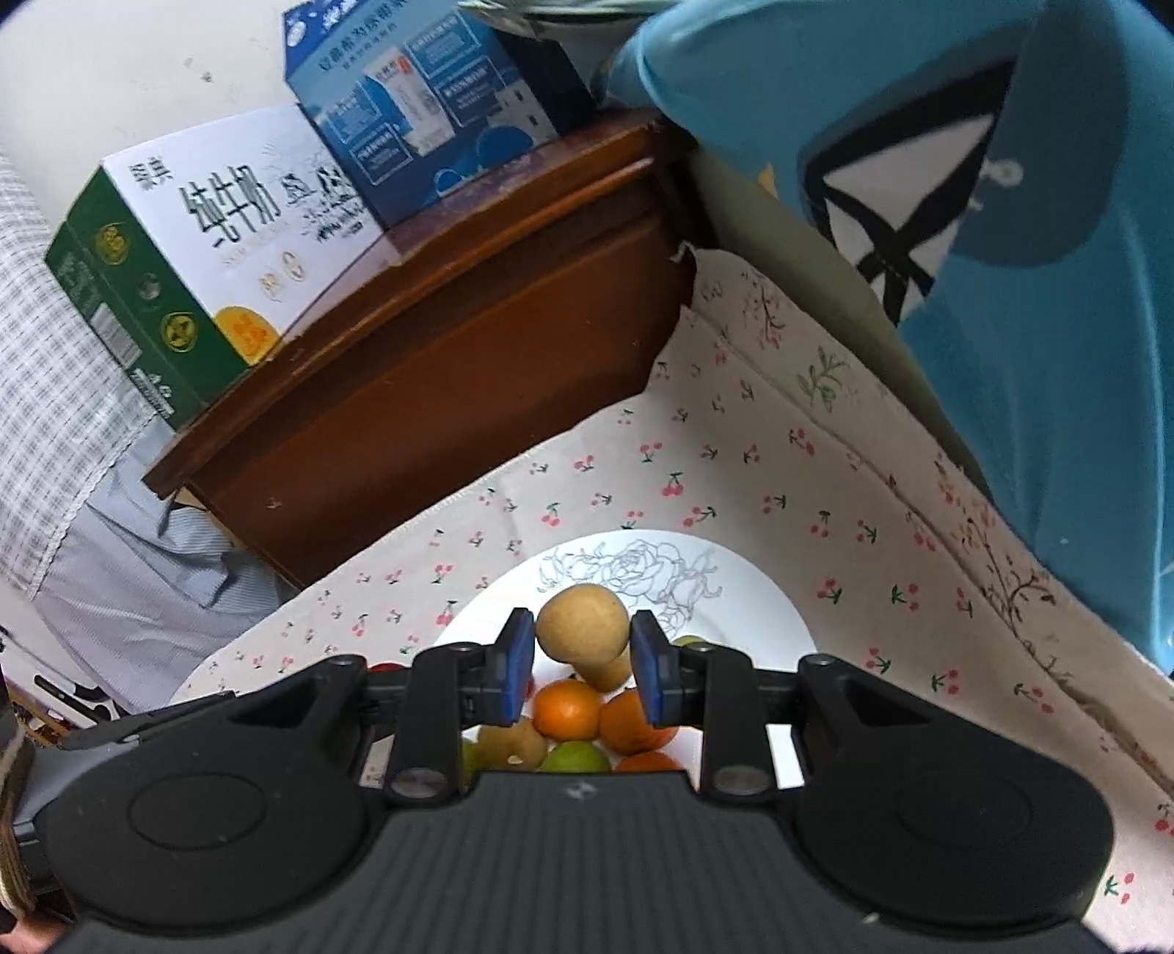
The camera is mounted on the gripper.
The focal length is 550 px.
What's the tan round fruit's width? Edge to edge, the tan round fruit spans 0.025 metres.
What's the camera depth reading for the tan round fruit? The distance from the camera to the tan round fruit comes out to 0.140 metres.
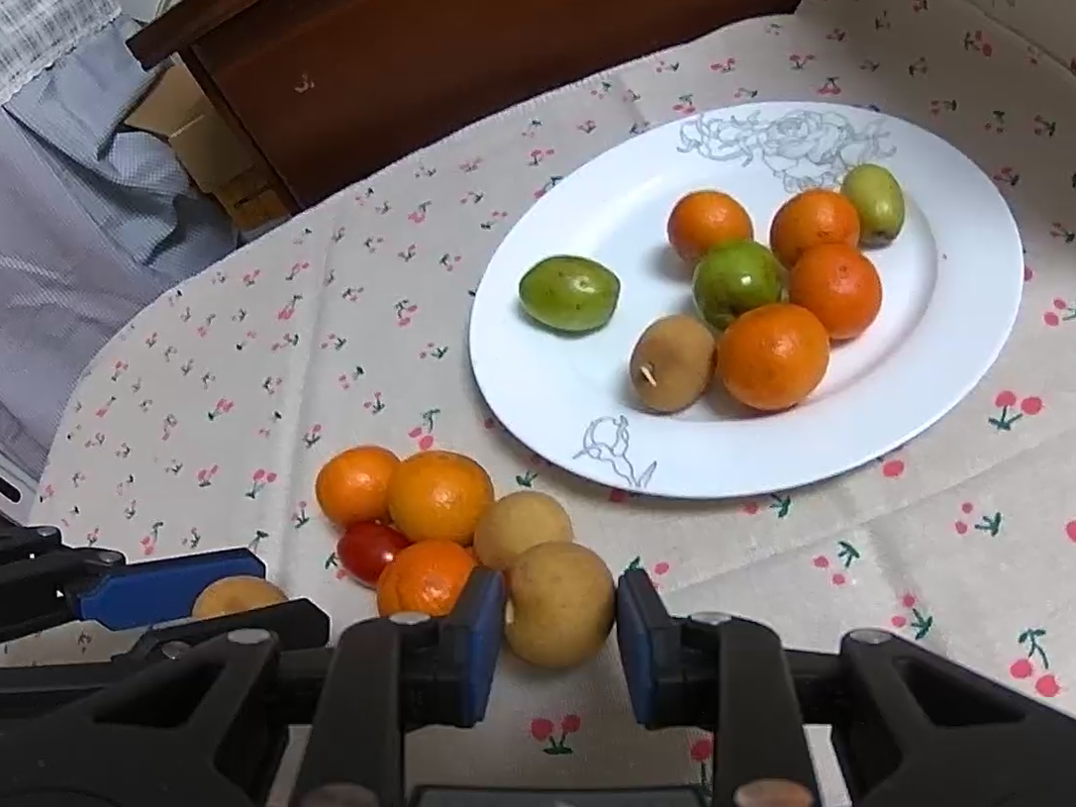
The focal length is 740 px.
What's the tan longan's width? Edge to edge, the tan longan spans 0.026 metres.
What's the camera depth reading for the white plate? The distance from the camera to the white plate comes out to 0.193 metres.
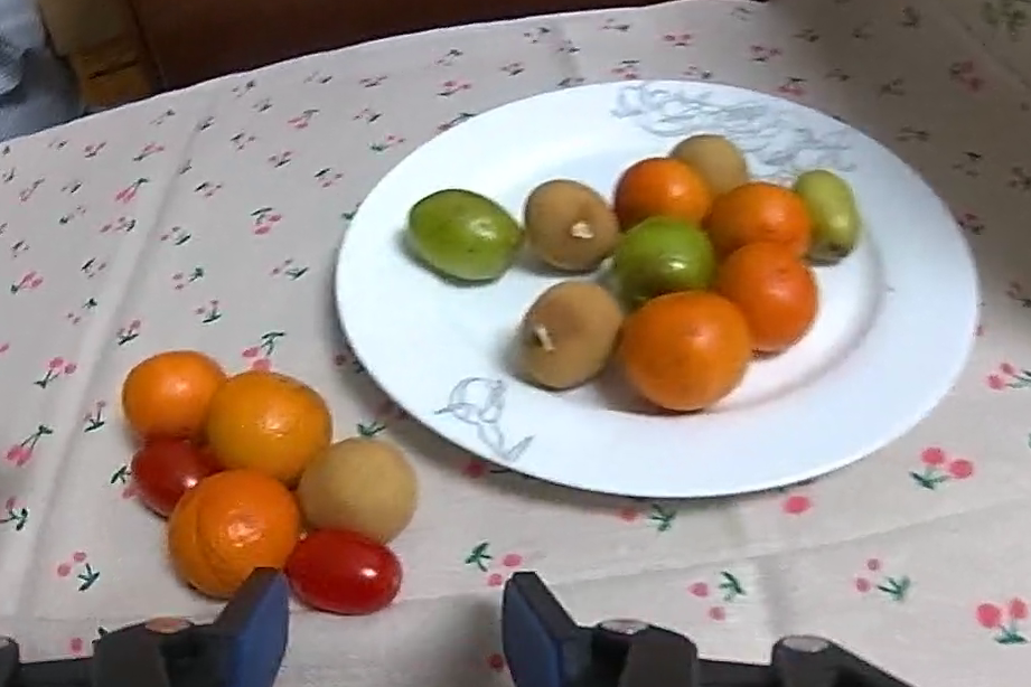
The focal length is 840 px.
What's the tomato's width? Edge to edge, the tomato spans 0.019 metres.
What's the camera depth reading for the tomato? The distance from the camera to the tomato comes out to 0.185 metres.
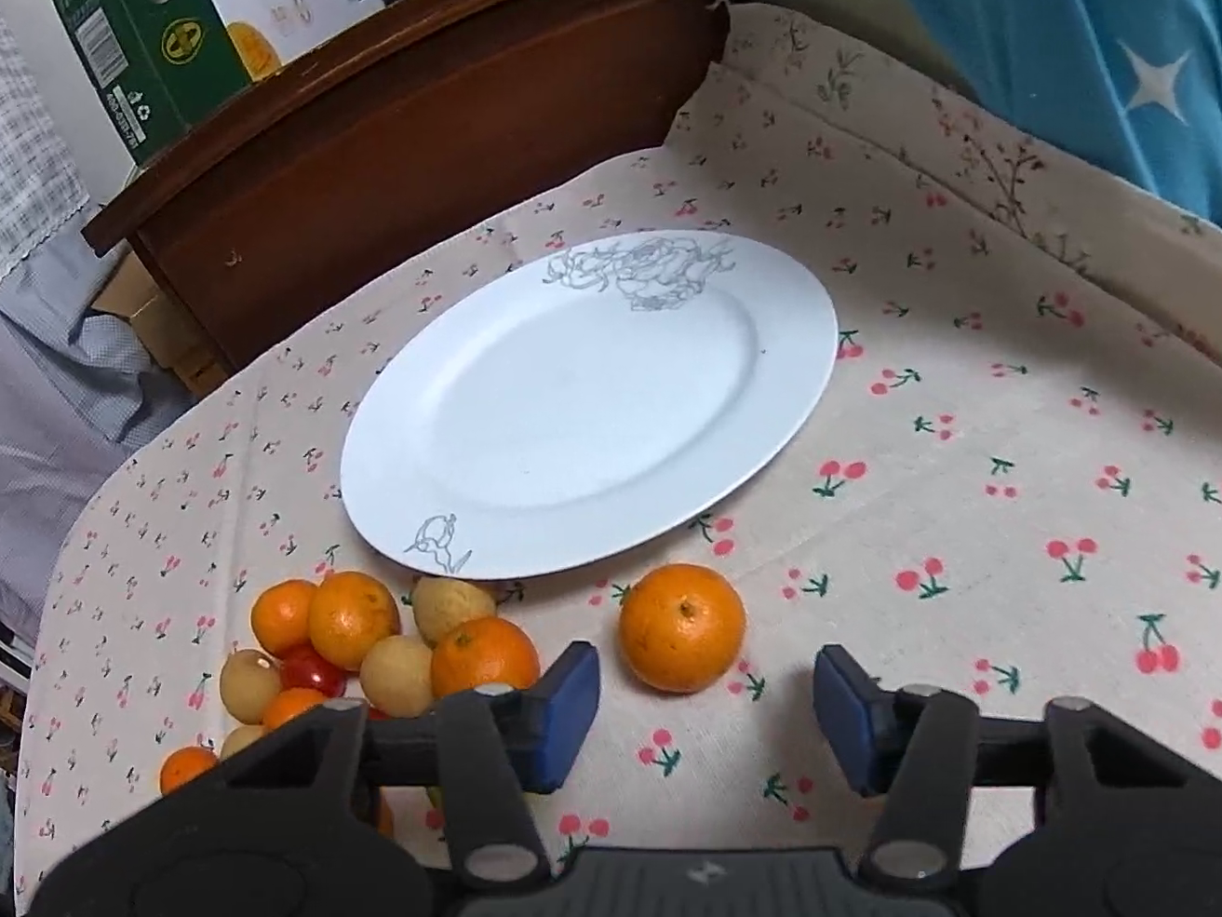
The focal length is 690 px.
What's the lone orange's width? Edge to edge, the lone orange spans 0.035 metres.
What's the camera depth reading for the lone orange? The distance from the camera to the lone orange comes out to 0.168 metres.
